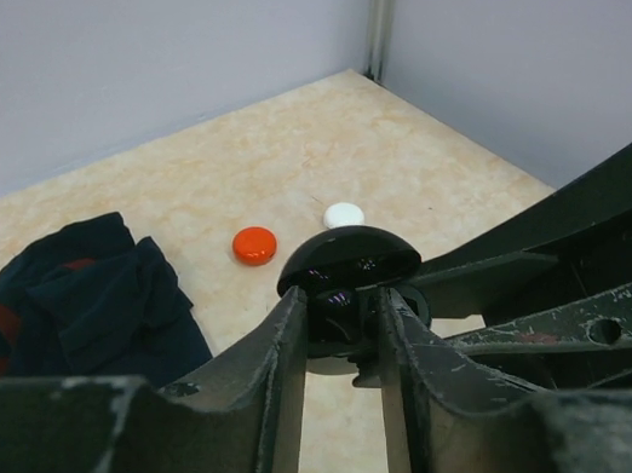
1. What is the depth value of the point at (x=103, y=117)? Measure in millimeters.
From where the picture was taken, the point at (x=103, y=117) is about 641 millimeters away.
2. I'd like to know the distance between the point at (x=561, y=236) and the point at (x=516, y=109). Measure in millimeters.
The point at (x=516, y=109) lies at a distance from the point at (x=561, y=236) of about 615 millimeters.
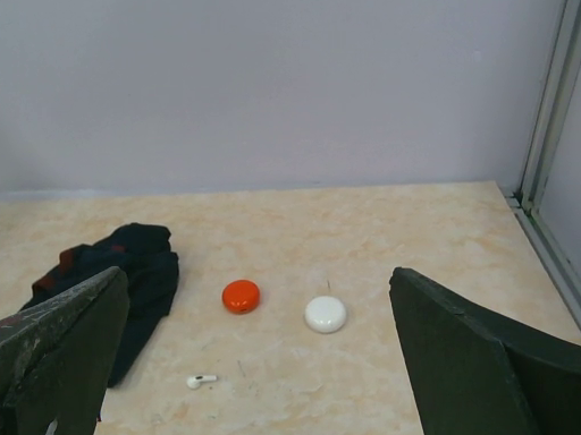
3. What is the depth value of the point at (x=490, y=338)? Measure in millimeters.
From where the picture was taken, the point at (x=490, y=338) is about 89 millimeters away.
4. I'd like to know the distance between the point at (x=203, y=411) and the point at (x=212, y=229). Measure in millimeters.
The point at (x=212, y=229) lies at a distance from the point at (x=203, y=411) of about 317 millimeters.
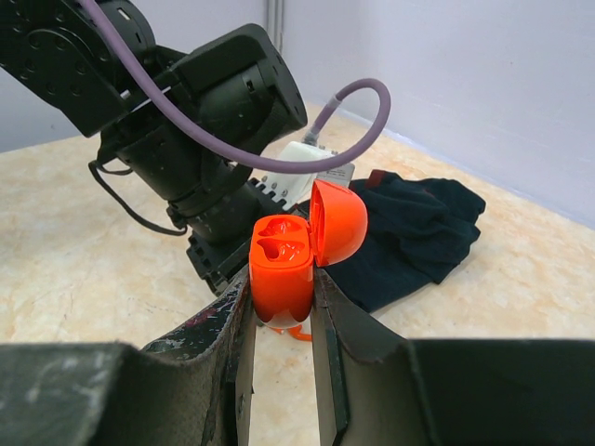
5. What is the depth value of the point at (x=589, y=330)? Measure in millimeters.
From where the picture was taken, the point at (x=589, y=330) is about 389 millimeters away.
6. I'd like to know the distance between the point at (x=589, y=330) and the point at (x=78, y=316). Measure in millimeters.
The point at (x=78, y=316) lies at a distance from the point at (x=589, y=330) of about 534 millimeters.
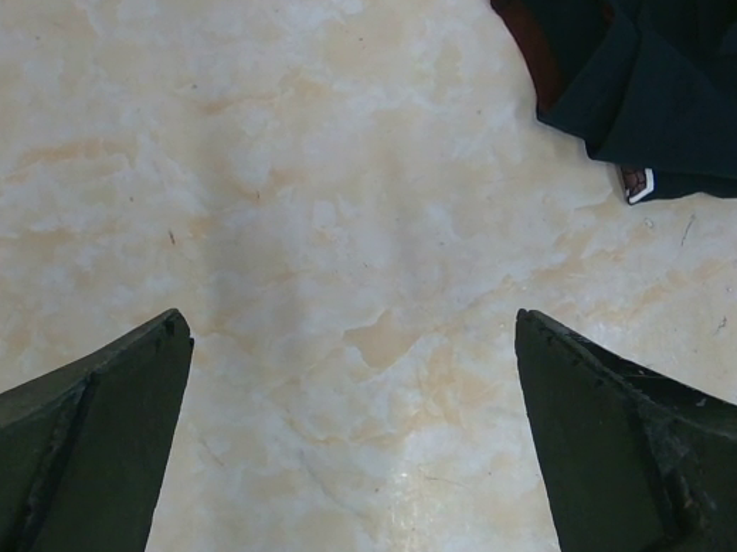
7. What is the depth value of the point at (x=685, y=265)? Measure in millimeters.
From where the picture was taken, the point at (x=685, y=265) is about 316 millimeters away.
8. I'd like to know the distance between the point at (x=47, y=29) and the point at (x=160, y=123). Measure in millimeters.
The point at (x=160, y=123) lies at a distance from the point at (x=47, y=29) of about 97 millimeters.
